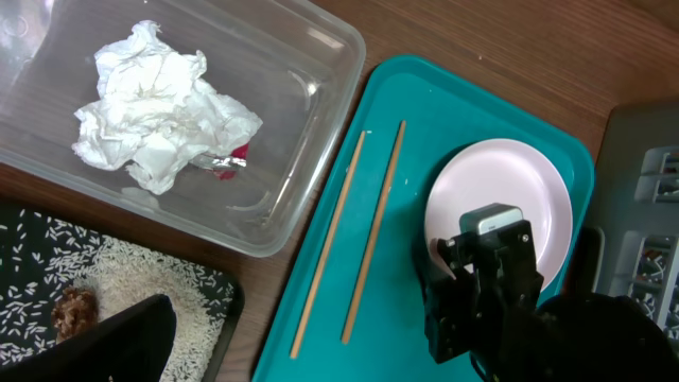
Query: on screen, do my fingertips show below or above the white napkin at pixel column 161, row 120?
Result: below
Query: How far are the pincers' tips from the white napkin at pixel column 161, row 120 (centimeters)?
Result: 24.4
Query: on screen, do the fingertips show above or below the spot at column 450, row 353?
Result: above
